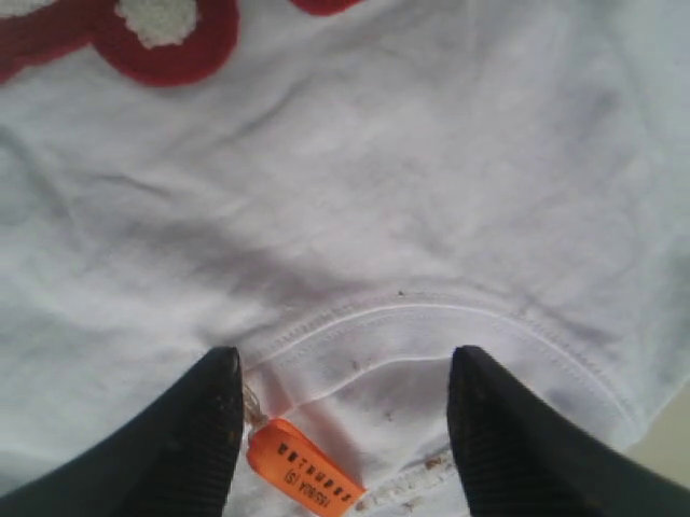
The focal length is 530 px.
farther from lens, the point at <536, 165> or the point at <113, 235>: The point at <536, 165>.
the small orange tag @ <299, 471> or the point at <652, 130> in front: The small orange tag @ <299, 471>.
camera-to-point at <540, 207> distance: 7 inches.
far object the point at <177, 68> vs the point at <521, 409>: The point at <177, 68>.
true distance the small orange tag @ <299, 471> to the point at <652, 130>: 6 inches.
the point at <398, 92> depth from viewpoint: 6 inches.
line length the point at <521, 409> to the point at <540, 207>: 4 inches.
